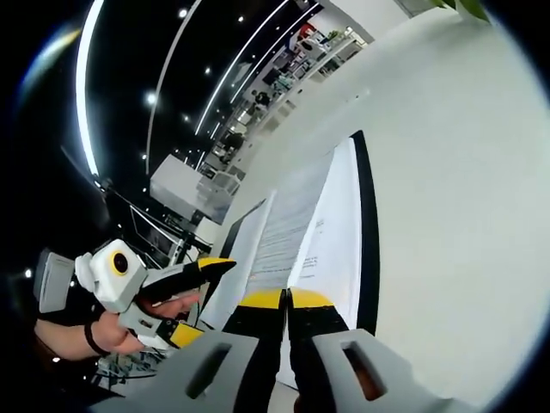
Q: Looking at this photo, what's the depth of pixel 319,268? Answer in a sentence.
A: Pixel 319,268 is at a depth of 16.1cm.
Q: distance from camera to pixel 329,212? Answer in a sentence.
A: The camera is separated from pixel 329,212 by 19.6cm.
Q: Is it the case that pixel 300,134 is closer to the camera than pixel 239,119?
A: yes
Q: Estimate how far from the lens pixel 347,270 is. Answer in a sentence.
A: The distance between the camera and pixel 347,270 comes out to 13.5cm.
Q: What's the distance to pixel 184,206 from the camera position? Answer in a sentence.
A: The range from the camera to pixel 184,206 is 413.8cm.
